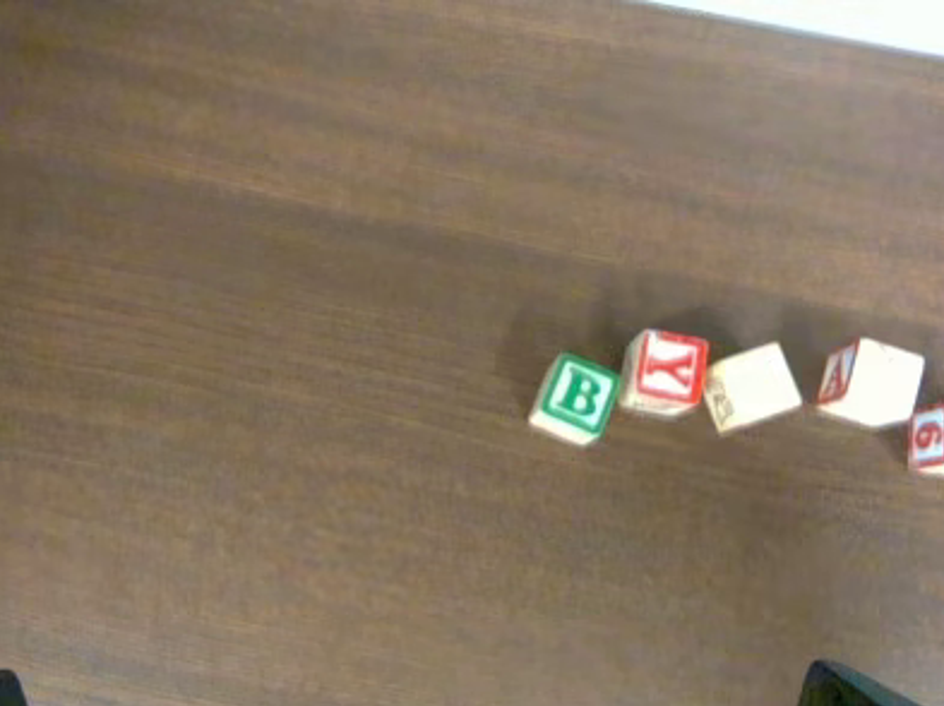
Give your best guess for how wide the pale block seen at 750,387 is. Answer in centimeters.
4 centimeters, roughly.

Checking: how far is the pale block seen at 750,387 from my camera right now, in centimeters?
35 centimeters or so.

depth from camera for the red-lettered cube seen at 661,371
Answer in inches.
About 14 inches.

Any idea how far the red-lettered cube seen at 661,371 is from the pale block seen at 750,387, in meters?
0.04 meters

